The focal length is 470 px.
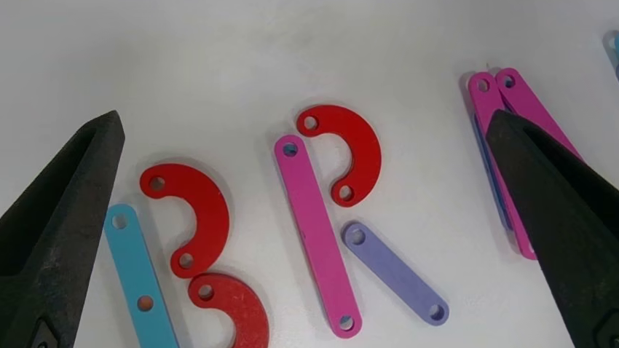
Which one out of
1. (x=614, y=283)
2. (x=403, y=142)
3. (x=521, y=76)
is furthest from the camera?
(x=521, y=76)

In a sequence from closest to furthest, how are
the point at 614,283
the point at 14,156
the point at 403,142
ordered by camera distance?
the point at 614,283 < the point at 14,156 < the point at 403,142

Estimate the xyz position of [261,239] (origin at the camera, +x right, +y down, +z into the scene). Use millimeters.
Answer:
(-31, 41, 300)

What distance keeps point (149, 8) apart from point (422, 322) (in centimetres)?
27.3

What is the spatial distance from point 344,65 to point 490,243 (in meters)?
0.156

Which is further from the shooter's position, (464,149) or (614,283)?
(464,149)

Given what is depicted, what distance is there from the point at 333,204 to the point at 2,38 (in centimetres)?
23.7

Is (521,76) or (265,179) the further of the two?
(521,76)

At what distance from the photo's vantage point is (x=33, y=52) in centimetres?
27.9

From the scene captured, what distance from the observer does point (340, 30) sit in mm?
320

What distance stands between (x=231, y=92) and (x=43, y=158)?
12.4cm

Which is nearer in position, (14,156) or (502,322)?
(14,156)

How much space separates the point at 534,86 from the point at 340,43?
0.478ft

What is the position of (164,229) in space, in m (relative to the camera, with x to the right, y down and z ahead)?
(-0.091, 0.034, 0.288)

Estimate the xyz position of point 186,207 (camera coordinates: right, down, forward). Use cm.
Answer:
(-7.7, 2.1, 29.1)

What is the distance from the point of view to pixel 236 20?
306 millimetres

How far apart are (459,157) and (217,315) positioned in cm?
19.2

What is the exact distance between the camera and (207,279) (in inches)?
11.21

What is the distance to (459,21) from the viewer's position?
33.9 centimetres

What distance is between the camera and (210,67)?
0.300 m

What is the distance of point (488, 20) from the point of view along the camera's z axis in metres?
0.343

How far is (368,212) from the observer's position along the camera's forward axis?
0.316 meters

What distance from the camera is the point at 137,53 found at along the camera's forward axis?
11.49 inches
